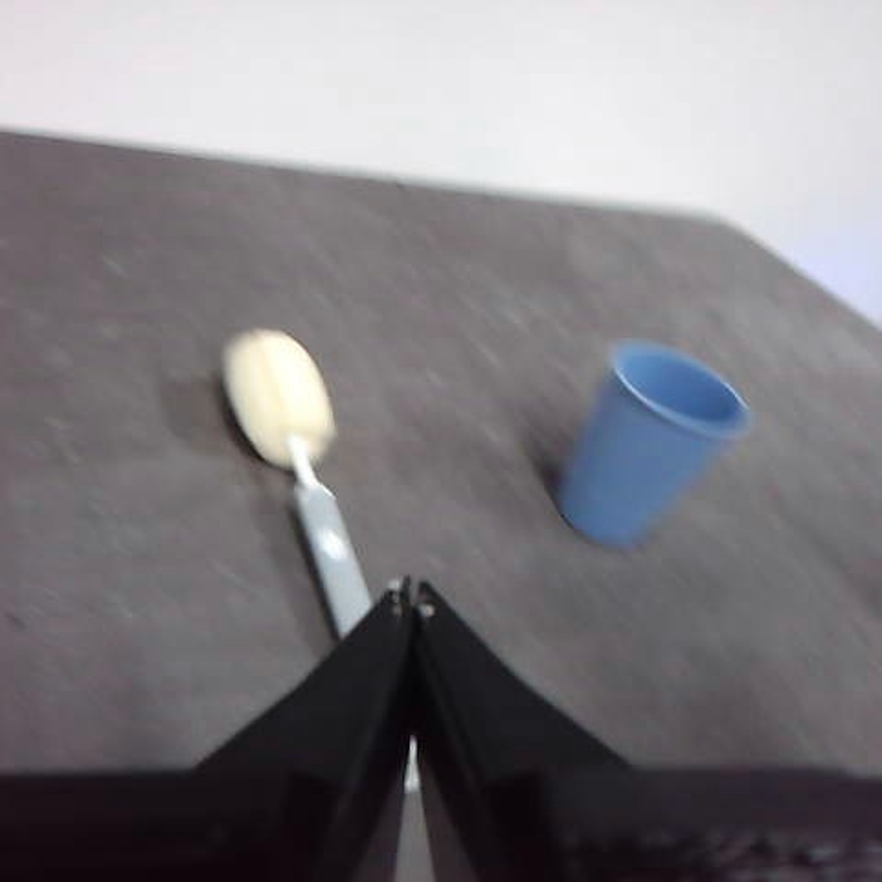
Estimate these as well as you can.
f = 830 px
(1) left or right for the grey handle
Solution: left
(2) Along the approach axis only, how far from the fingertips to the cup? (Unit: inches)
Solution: 12.3 in
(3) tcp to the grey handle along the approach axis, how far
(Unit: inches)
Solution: 9.2 in
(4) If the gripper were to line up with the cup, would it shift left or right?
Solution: right
